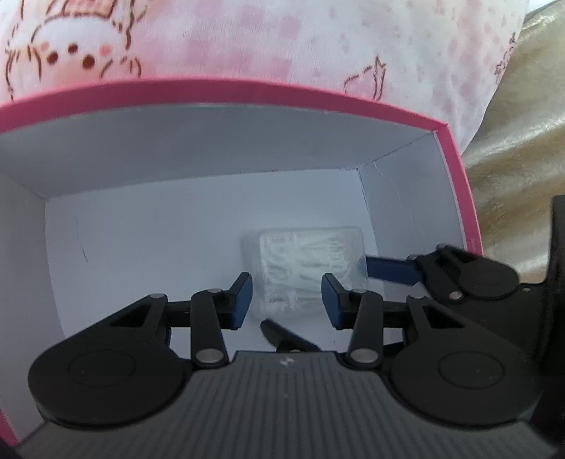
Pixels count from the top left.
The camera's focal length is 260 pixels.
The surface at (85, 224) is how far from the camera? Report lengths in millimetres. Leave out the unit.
137
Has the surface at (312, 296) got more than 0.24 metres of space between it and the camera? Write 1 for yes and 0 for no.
0
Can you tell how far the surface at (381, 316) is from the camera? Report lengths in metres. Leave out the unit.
0.079
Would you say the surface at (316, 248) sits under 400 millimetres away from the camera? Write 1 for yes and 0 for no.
1
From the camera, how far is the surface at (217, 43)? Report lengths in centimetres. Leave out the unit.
12.3
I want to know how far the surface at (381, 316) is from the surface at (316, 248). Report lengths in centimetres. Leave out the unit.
9.9
